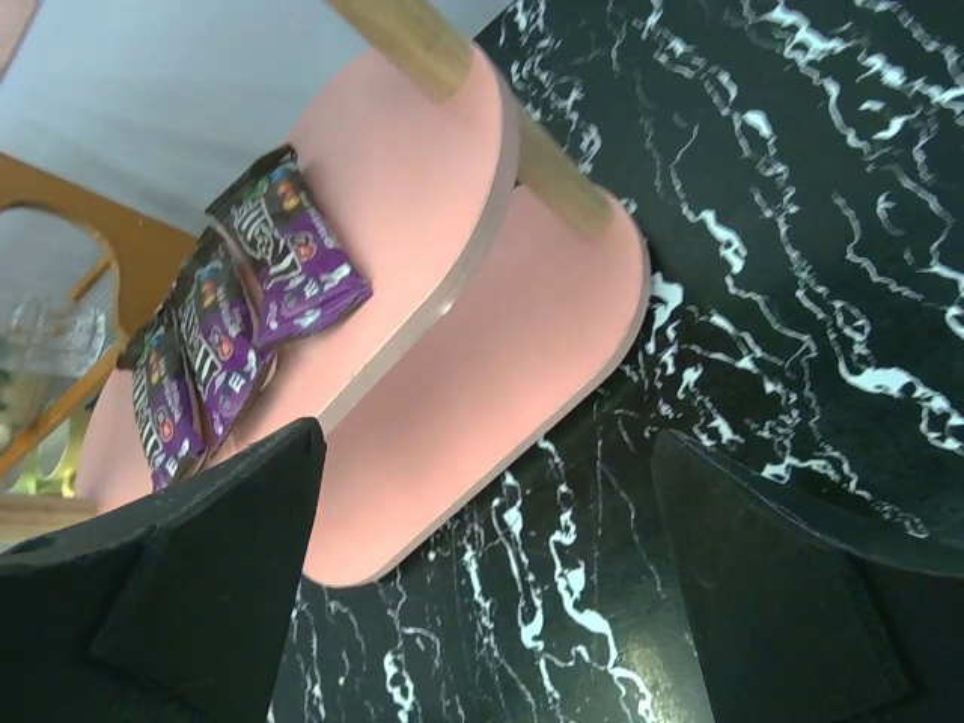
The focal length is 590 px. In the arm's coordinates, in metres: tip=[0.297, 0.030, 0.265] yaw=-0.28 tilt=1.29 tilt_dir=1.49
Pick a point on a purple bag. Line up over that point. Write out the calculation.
Purple bag: pixel (309, 282)
Spot straight below the gripper: (738, 520)
Error right in the picture ≈ -0.124 m
Error up in the picture ≈ 0.101 m
Picture right, in the arm's axes = (cos(yaw), sin(yaw)) = (cos(-0.28), sin(-0.28)) = (0.961, -0.276)
Picture up, in the arm's axes = (-sin(yaw), cos(yaw)) = (0.276, 0.961)
Move = error right × picture right + error up × picture up = -0.124 × (0.961, -0.276) + 0.101 × (0.276, 0.961) = (-0.091, 0.131) m
Target = tip + move = (0.297, 0.030) + (-0.091, 0.131) = (0.206, 0.161) m
Distance to move = √((-0.091)² + 0.131²) = 0.160 m
Already lined up (within 0.02 m)? 0.160 ≥ 0.02, so no
